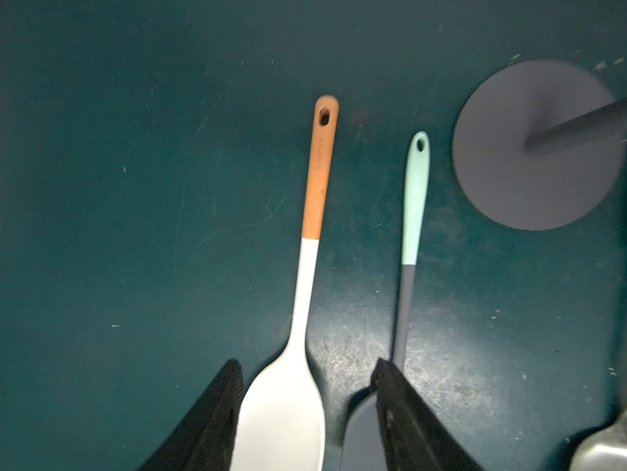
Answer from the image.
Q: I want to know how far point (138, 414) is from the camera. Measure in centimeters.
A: About 29 cm
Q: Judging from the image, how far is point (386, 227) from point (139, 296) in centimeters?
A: About 27 cm
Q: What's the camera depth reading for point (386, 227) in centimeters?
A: About 25 cm
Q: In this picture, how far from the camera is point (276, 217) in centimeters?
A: About 26 cm
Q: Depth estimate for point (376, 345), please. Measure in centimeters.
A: About 26 cm
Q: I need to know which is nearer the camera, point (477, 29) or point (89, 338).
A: Point (477, 29)
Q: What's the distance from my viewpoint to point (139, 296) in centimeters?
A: About 28 cm
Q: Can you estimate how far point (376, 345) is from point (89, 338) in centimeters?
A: About 31 cm
